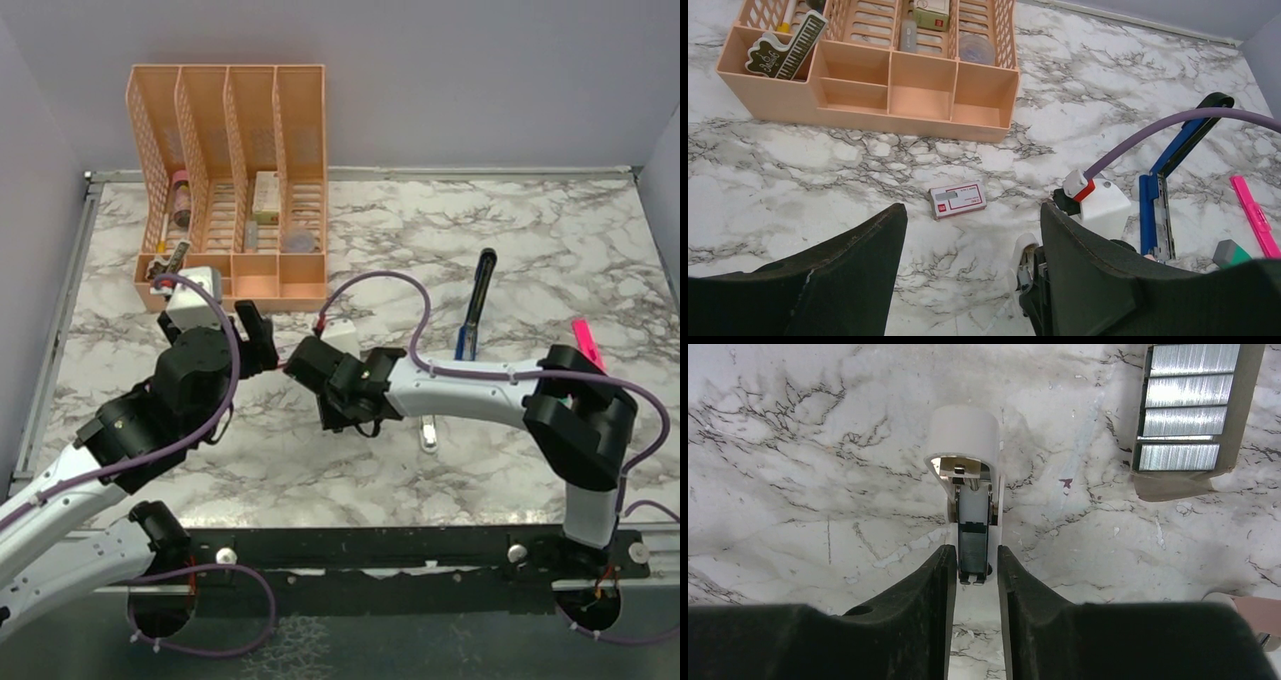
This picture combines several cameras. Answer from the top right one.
- does the teal block seen at (1231, 252) exceed 80 centimeters in distance from the camera
a) Yes b) No
- b
- Length of the straight line joining the teal block seen at (1231, 252) and the surface at (832, 41)?
a) 62.8 centimeters b) 136.3 centimeters c) 28.9 centimeters d) 295.8 centimeters
- a
- Please report the distance between the lens and the surface at (1016, 174).
a) 80.3 centimeters b) 146.3 centimeters c) 44.1 centimeters
- c
- Which is nearest the camera out of the surface at (1057, 120) and the surface at (729, 265)?
a) the surface at (729, 265) b) the surface at (1057, 120)
- a
- Estimate the camera's range to the surface at (1176, 148).
a) 44.4 centimeters b) 70.6 centimeters
- a
- depth check: the surface at (832, 41) vs the surface at (1122, 53), which is farther
a) the surface at (832, 41) b) the surface at (1122, 53)
- b
- How far does the camera sit from the surface at (1210, 207)?
a) 122.0 centimeters b) 79.2 centimeters c) 187.9 centimeters d) 51.4 centimeters
- d
